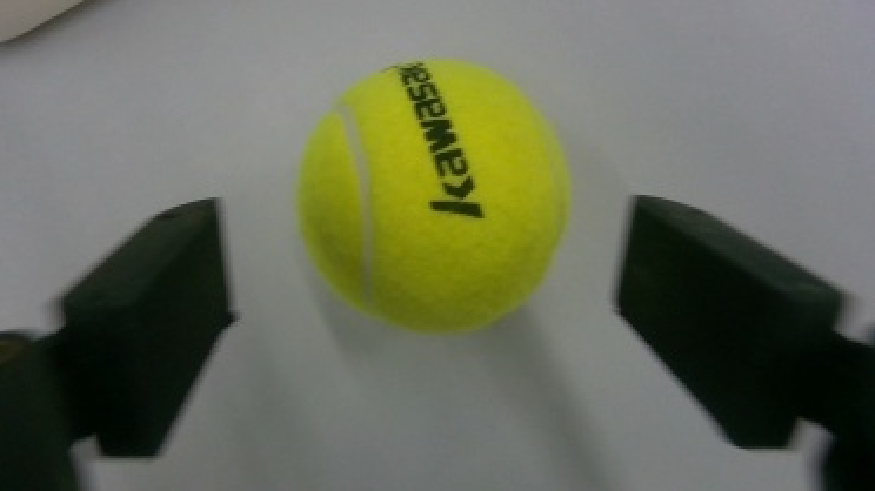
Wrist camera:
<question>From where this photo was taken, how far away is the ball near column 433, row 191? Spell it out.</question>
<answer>ten centimetres</answer>
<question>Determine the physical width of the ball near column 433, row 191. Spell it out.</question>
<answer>six centimetres</answer>
